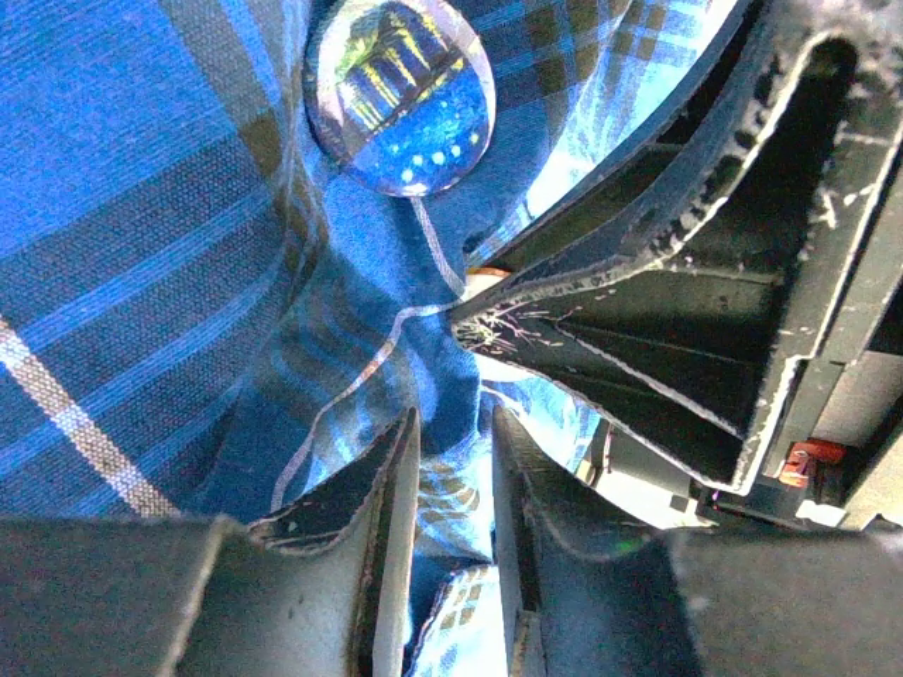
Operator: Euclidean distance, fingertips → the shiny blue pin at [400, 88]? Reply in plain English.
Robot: The separation between the fingertips and the shiny blue pin at [400, 88] measures 8 cm.
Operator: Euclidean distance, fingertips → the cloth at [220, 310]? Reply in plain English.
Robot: The separation between the fingertips and the cloth at [220, 310] measures 8 cm.
